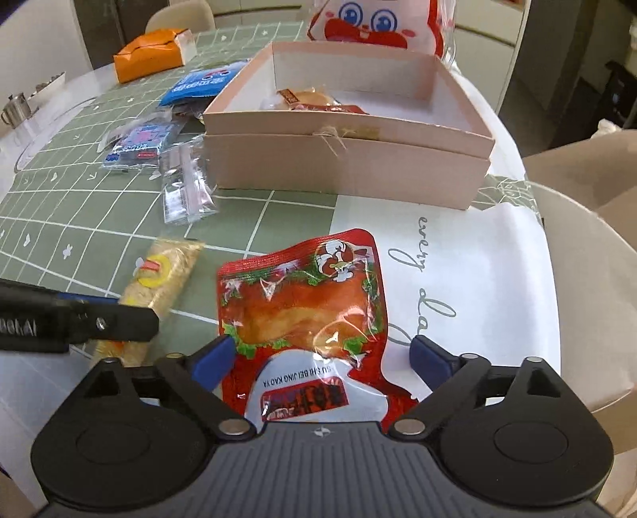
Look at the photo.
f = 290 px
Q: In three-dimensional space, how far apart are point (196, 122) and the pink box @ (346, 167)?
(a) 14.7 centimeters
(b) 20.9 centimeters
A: (b)
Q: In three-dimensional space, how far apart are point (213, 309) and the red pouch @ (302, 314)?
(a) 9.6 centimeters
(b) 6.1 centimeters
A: (b)
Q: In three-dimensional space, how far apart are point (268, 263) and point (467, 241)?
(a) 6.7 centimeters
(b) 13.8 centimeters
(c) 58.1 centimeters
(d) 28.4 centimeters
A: (b)
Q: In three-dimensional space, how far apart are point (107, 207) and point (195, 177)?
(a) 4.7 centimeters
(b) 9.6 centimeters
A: (b)
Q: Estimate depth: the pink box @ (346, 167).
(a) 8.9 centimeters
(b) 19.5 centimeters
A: (b)
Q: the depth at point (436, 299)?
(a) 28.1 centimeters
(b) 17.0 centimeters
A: (b)
